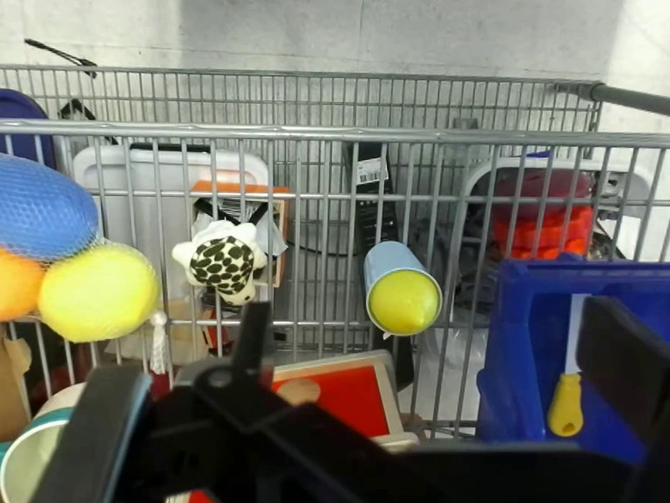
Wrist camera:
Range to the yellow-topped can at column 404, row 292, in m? 0.358
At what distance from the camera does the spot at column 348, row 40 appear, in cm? 104.1
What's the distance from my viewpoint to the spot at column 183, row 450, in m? 0.106
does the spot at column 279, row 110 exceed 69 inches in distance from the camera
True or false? False.
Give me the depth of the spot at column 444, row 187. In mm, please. 1000
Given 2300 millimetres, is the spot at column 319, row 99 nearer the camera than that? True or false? True.
